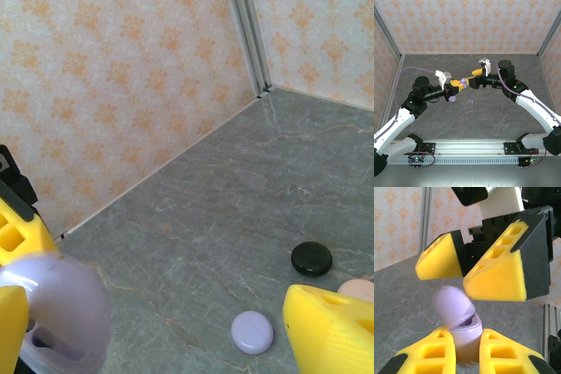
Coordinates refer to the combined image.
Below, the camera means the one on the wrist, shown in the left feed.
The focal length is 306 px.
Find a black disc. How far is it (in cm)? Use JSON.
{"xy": [311, 258], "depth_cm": 39.3}
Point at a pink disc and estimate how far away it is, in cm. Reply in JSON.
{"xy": [361, 290], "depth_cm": 34.0}
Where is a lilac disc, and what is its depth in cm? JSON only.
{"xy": [252, 332], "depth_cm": 36.0}
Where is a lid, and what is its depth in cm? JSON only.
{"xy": [62, 313], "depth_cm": 10.1}
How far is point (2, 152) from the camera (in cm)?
18.2
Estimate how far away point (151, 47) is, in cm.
67.7
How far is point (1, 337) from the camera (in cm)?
7.8
